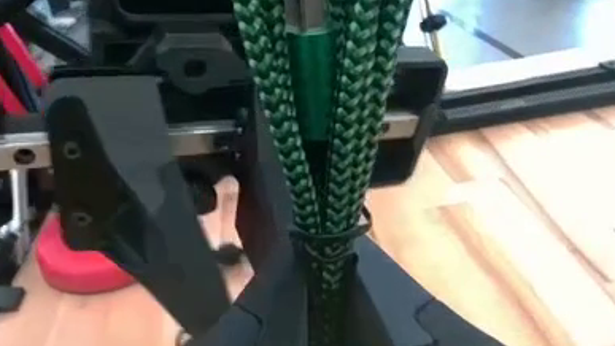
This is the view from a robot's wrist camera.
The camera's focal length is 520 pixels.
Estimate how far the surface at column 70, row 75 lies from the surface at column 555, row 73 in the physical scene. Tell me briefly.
Close to 66.8 cm.
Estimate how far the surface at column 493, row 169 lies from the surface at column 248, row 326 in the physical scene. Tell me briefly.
Close to 50.3 cm.
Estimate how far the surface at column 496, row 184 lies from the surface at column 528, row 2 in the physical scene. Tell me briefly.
Close to 408.4 cm.
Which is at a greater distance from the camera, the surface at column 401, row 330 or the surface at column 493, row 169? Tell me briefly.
Looks like the surface at column 493, row 169.
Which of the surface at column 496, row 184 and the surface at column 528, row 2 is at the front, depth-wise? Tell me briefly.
The surface at column 496, row 184 is nearer.
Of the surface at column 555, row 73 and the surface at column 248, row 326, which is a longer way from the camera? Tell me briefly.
The surface at column 555, row 73 is deeper.
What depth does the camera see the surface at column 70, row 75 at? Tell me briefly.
15.2 cm.
